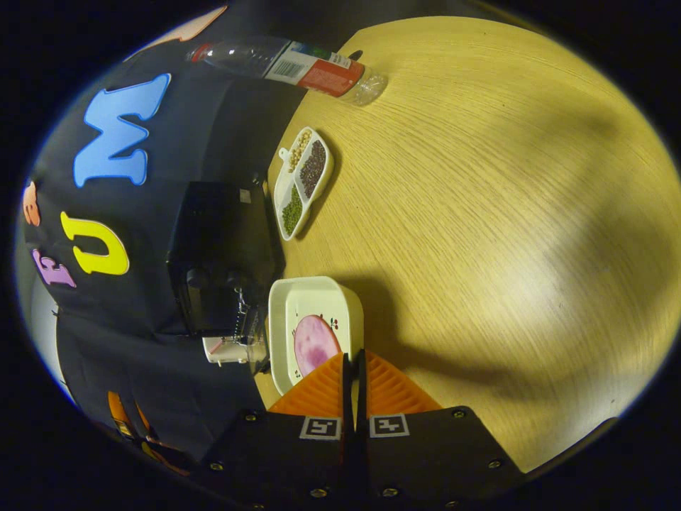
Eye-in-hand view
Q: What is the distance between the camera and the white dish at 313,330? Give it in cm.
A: ~18.6cm
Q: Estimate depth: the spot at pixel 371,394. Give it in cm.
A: ~8.6cm
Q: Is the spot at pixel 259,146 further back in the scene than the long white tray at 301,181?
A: yes
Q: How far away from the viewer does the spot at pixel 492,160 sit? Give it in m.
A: ~0.099m
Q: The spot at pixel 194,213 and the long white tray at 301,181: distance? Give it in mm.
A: ~210mm
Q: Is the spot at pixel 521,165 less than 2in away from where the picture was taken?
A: no
